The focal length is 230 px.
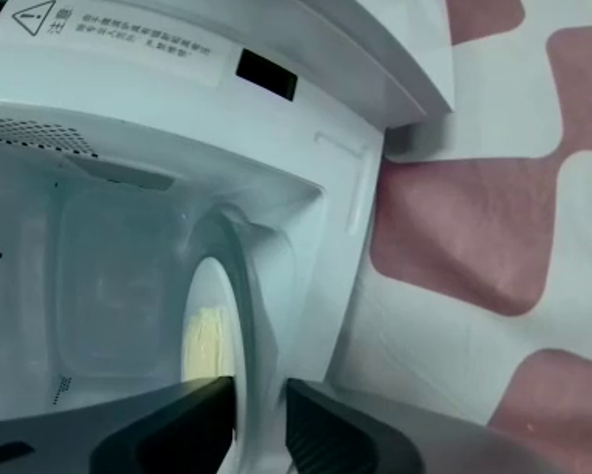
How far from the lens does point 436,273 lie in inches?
3.86

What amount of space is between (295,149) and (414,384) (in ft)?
0.37

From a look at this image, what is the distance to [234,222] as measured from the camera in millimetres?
149

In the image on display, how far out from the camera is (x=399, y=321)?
0.11 meters

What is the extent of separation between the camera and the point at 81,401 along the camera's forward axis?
0.18 metres

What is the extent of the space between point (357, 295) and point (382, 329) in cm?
2.4

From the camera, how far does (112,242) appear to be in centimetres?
25.1

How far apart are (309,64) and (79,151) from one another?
0.11 meters

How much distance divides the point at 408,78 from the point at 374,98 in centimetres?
1.6

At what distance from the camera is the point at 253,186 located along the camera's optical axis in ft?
0.36

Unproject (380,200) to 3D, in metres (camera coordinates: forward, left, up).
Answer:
(0.130, -0.047, 0.021)

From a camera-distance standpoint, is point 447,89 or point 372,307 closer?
point 447,89

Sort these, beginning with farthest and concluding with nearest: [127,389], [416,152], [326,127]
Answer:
[127,389] → [416,152] → [326,127]

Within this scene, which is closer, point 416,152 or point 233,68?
point 233,68

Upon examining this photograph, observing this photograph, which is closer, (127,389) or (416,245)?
(416,245)

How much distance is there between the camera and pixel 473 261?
8.6 cm

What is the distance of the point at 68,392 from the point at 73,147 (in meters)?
0.33

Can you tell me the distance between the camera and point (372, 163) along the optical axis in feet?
0.36

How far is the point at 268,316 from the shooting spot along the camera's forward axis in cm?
11.3

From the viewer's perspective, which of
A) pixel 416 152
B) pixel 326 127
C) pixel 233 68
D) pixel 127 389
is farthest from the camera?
pixel 127 389

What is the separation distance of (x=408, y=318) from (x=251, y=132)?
103 millimetres

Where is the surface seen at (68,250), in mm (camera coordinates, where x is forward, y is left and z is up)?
(212, 279, -8)

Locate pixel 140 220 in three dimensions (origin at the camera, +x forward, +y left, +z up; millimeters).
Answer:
(271, 205, 26)
